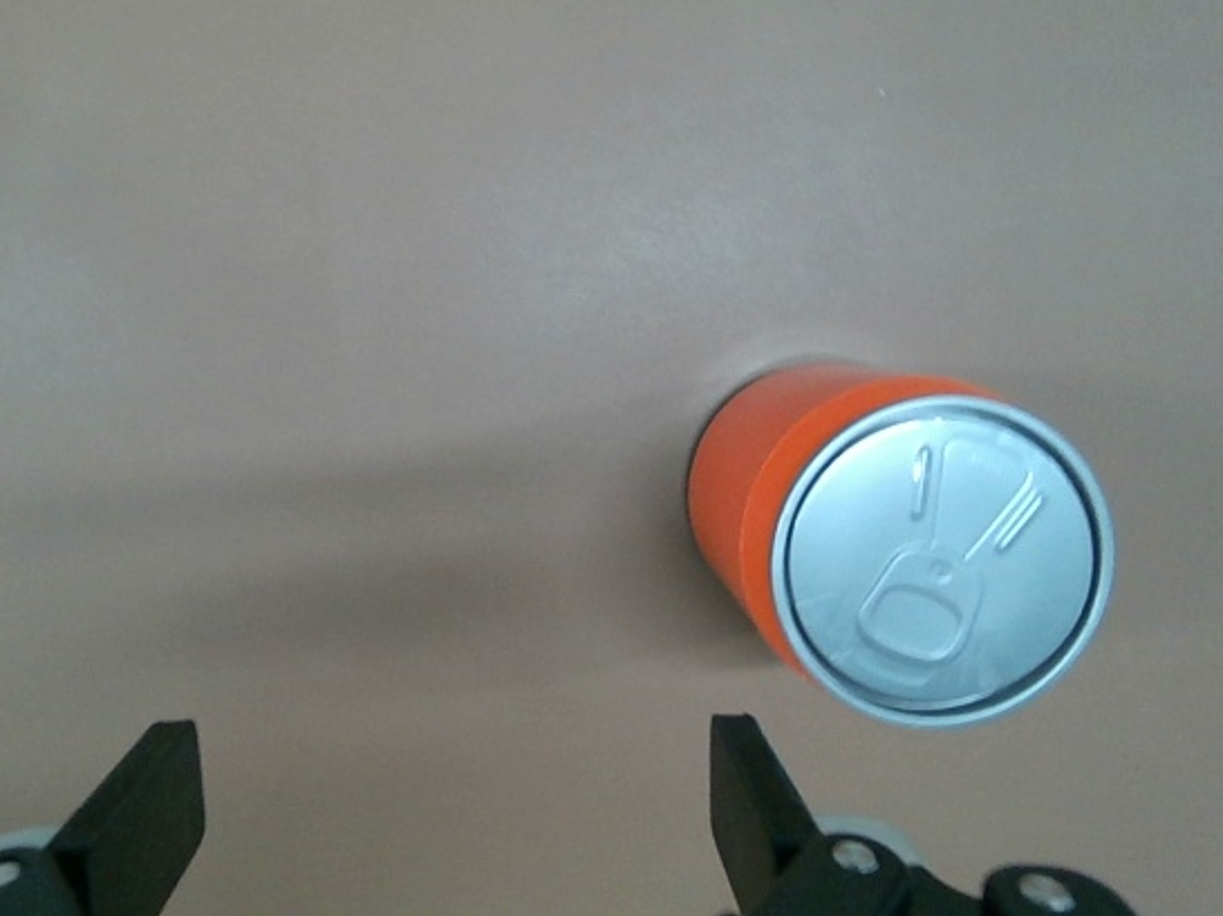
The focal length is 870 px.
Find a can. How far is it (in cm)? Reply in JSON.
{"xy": [908, 536], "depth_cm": 42.0}
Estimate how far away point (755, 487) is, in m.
0.46
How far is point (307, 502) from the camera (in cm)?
63.8
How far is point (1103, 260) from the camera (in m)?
0.59
